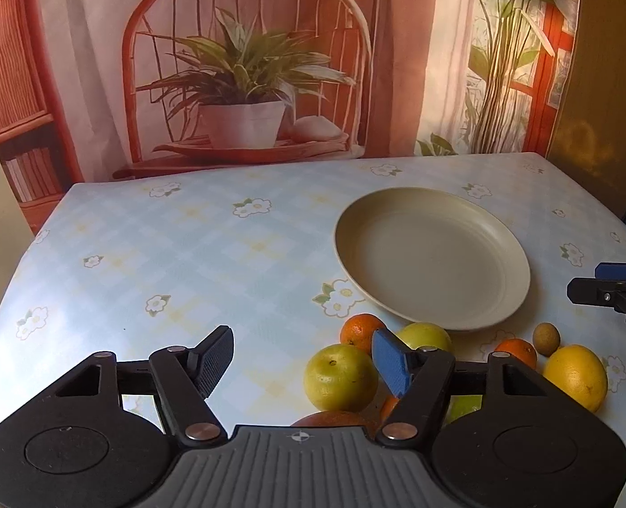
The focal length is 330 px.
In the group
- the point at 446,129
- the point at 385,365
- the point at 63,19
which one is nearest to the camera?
the point at 385,365

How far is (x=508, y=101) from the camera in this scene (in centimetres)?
52.3

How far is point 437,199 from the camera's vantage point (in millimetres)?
339

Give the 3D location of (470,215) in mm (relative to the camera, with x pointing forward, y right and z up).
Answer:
(326, 168, 41)

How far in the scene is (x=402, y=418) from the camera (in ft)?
0.211

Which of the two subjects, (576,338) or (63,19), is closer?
(576,338)

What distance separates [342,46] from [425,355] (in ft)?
1.545

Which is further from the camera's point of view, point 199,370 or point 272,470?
point 199,370

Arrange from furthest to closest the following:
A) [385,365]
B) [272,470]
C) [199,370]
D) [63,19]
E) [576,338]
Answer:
[63,19] > [576,338] > [385,365] > [199,370] > [272,470]

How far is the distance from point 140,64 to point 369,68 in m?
0.345

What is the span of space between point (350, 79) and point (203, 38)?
9.01 inches

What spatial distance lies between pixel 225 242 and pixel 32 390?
0.233 meters

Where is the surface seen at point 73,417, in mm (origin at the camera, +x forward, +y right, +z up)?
(52, -52, -36)

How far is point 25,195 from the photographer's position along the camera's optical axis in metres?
0.452

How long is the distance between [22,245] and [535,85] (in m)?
1.252

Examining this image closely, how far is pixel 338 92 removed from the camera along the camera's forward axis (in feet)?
1.554

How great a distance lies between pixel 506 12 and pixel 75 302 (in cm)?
74.7

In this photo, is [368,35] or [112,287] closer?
[112,287]

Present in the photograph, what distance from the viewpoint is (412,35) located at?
42.3 centimetres

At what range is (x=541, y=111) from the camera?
542mm

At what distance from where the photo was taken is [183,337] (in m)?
0.237

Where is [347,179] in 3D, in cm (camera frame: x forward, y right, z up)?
(40.8, 4.3, 9.3)

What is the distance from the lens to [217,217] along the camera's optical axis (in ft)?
1.145
